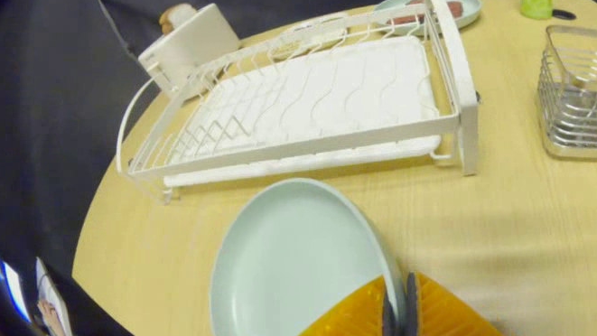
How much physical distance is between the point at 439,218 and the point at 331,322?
14.3cm

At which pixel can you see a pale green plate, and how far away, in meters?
[287, 268], 0.205 meters

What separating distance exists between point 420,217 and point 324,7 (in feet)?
2.349

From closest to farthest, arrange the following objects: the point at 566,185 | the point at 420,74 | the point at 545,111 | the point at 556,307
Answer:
the point at 556,307 < the point at 566,185 < the point at 545,111 < the point at 420,74

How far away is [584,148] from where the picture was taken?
0.153 metres

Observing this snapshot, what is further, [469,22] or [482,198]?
[469,22]

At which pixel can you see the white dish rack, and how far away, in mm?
[323,97], 374 mm

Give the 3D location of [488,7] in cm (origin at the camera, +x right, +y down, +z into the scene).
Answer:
(33.2, -37.0, 39.3)

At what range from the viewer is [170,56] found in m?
0.481

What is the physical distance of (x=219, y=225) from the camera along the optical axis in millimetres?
310

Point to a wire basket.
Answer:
[583,92]

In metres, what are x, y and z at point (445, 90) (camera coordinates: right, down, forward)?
(0.160, -0.102, 0.285)

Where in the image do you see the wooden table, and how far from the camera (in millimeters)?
(585, 237), 126 millimeters

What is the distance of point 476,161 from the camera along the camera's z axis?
0.656 ft

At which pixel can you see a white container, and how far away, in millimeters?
[191, 42], 507 millimeters

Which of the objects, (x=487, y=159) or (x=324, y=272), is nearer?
(x=324, y=272)

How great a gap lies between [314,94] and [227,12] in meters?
0.619

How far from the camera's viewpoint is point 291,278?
0.199m

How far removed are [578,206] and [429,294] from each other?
162 millimetres

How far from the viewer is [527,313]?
11.8 cm

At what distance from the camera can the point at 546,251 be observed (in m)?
0.139

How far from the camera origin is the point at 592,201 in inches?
5.42
